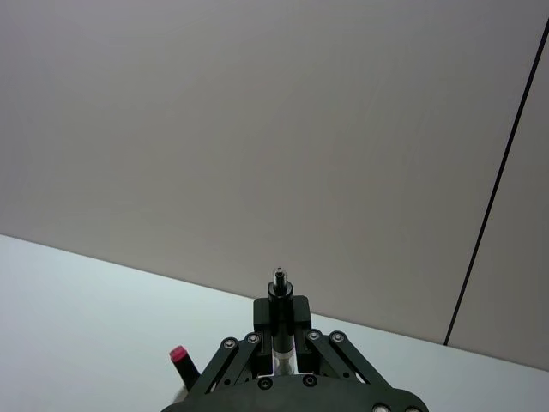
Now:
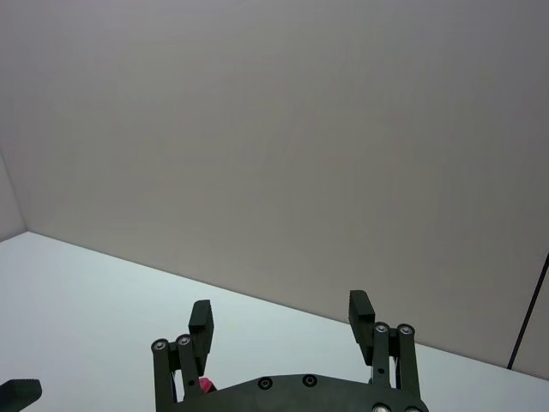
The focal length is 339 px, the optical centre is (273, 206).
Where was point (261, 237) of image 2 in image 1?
[221, 230]
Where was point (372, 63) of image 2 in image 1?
[323, 65]
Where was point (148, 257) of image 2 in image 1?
[108, 251]
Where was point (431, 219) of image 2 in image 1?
[378, 212]
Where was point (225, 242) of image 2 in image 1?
[185, 236]
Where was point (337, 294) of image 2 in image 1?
[294, 284]
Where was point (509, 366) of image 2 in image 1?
[445, 343]
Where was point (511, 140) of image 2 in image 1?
[446, 141]
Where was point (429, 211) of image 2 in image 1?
[376, 205]
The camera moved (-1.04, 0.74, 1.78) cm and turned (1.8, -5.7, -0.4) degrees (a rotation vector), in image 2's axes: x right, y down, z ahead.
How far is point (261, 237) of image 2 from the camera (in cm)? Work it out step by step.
In image 1: (221, 230)
Lens distortion: small
Corrected for the turn = (221, 230) rotated by (-1.8, 5.7, 0.4) degrees = (255, 240)
Disparity in x = 255 - 261 = -6 px, too small to triangulate
Depth by eye ≈ 52.2 cm
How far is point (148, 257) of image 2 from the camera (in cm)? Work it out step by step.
In image 1: (108, 251)
Lens distortion: small
Corrected for the turn = (108, 251) rotated by (-1.8, 5.7, 0.4) degrees = (147, 259)
Disparity in y = 259 - 257 = 2 px, too small to triangulate
Depth by eye ≈ 65.5 cm
